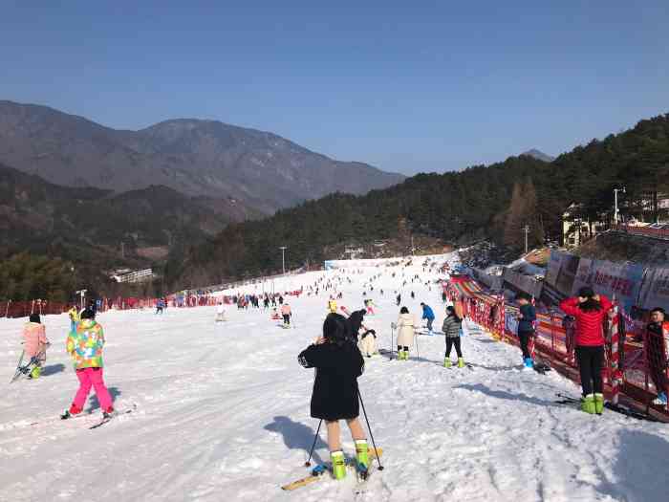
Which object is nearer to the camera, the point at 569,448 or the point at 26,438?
the point at 569,448

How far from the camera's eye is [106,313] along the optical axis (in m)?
37.1

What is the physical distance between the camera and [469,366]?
12023mm

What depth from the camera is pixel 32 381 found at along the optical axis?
11656mm

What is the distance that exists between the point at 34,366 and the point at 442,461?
961 centimetres

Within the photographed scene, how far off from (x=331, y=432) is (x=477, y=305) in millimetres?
21623

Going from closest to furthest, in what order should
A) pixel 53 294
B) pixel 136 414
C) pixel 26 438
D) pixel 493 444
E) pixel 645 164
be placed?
1. pixel 493 444
2. pixel 26 438
3. pixel 136 414
4. pixel 645 164
5. pixel 53 294

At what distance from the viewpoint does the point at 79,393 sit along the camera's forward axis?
8.16 metres

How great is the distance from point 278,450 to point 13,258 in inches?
2744

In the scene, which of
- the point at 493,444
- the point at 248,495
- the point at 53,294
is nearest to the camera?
the point at 248,495

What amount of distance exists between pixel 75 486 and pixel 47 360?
33.7 feet

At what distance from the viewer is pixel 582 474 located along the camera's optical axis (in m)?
4.79

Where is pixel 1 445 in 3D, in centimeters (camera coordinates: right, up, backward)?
(-402, -234, -694)

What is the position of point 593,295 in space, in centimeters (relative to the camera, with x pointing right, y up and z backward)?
(317, -55, -702)

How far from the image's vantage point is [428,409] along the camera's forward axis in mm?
7902

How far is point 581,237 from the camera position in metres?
67.1

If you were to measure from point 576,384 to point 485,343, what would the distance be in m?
7.65

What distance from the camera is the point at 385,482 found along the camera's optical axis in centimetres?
511

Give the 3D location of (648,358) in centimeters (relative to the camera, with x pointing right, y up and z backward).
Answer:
(409, -139, -749)

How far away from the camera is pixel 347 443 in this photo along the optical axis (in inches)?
251

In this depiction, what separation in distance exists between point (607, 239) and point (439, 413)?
38.0 m

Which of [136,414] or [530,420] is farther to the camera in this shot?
[136,414]
